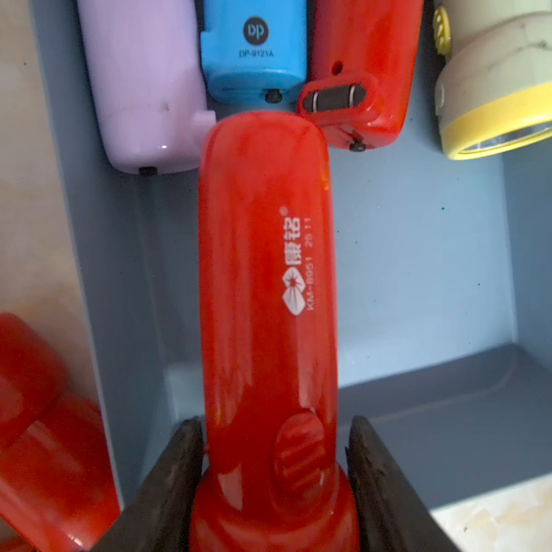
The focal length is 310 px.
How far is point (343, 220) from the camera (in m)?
0.131
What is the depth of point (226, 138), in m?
0.067
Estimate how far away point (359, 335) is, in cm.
13.6
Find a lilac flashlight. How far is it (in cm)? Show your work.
Position in the image: (143, 85)
Edges: (93, 92), (201, 72)
Size in pixels = √((201 − 93)² + (92 − 72)²) = 110 px
True size ≈ 3.3 cm
Distance = focal length × true size / size in pixels = 310 × 3.3 / 110 = 9.3 cm
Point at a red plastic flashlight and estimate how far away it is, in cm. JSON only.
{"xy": [263, 287], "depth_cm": 6.2}
